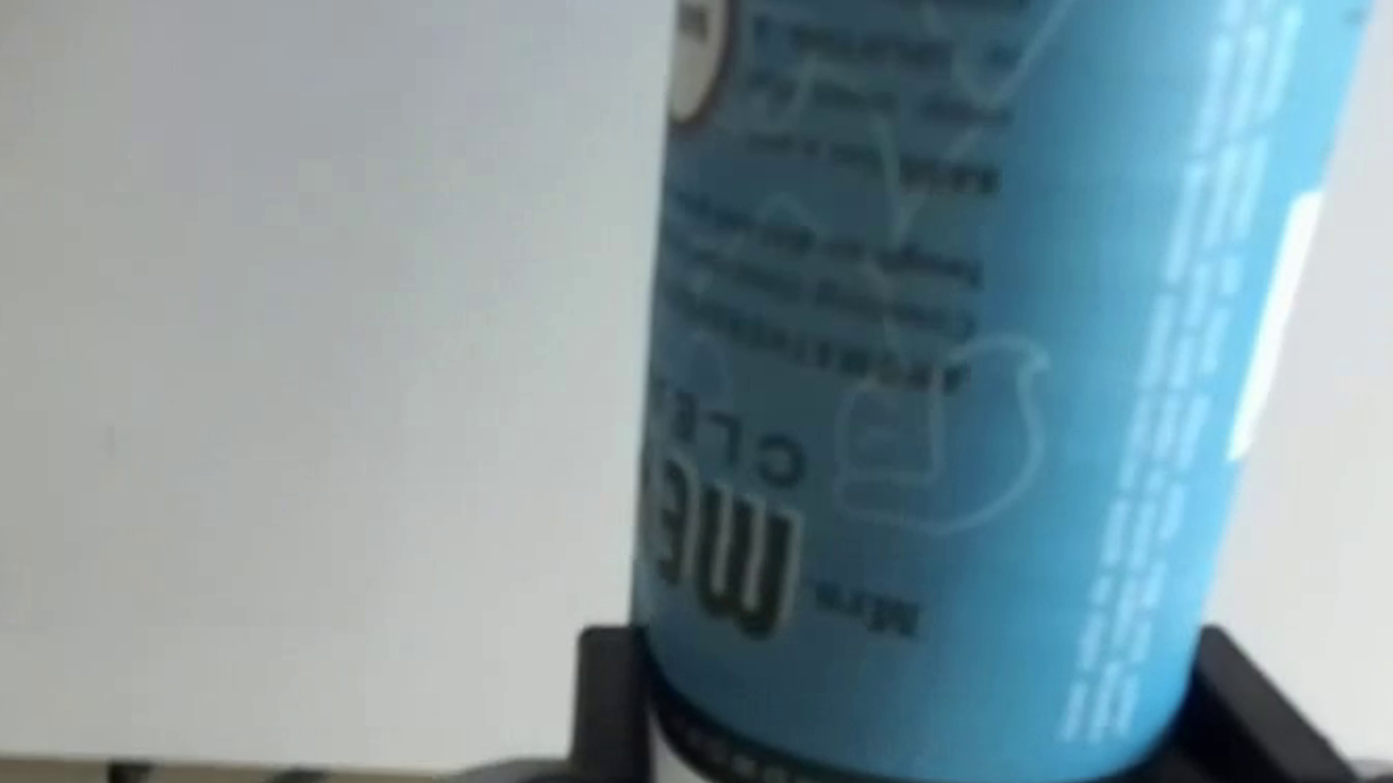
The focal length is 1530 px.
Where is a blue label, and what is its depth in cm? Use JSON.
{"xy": [1022, 7], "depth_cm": 11.2}
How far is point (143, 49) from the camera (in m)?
0.231
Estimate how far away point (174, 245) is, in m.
0.256
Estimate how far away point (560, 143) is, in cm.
24.3
